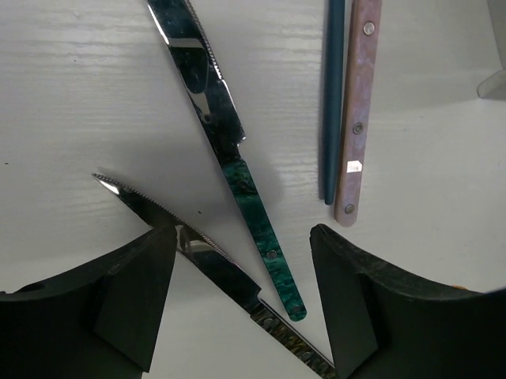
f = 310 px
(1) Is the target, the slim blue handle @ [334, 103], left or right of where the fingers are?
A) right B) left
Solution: A
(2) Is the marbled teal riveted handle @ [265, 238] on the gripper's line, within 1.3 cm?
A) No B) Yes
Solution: A
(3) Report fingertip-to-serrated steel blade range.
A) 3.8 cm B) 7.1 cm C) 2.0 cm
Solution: A
